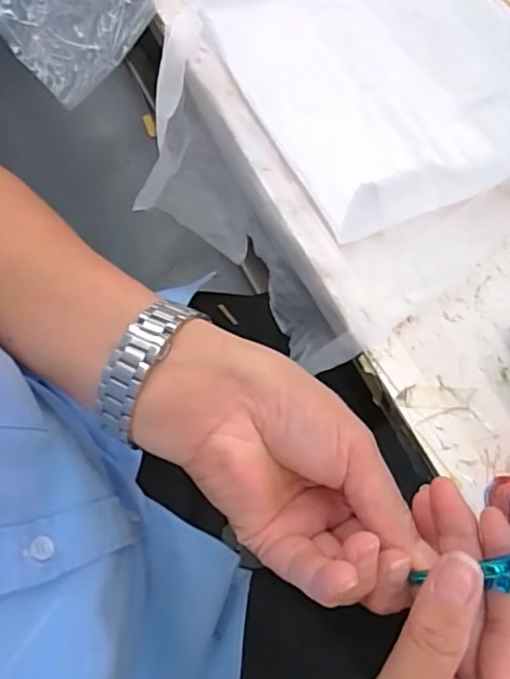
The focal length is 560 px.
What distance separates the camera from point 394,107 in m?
0.389

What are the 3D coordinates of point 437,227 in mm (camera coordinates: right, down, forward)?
(120, -74, 355)

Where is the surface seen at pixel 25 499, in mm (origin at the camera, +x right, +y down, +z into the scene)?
(-99, 70, 262)

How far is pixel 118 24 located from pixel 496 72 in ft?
1.009

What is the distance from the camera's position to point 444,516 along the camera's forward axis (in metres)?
0.256

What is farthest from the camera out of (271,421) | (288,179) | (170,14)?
(170,14)

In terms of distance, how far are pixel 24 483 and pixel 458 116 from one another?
1.151ft

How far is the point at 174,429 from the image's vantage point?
257 mm

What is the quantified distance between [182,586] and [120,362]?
0.200 metres

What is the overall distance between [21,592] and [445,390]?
0.237 metres

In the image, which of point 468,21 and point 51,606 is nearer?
point 51,606

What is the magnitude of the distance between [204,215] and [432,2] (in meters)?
0.256

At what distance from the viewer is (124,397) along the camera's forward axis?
0.257m

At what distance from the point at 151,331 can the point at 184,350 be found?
0.018 metres

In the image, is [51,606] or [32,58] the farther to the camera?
[32,58]

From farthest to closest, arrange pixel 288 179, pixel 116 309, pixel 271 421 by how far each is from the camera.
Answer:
1. pixel 288 179
2. pixel 116 309
3. pixel 271 421

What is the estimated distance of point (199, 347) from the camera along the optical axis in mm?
262

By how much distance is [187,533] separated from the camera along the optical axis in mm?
399

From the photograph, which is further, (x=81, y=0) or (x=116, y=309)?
(x=81, y=0)

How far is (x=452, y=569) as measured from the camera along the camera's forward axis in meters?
0.216

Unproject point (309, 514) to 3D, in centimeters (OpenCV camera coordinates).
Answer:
(2.8, 8.5, 27.7)

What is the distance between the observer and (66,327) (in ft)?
0.923

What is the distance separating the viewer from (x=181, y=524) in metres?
0.400
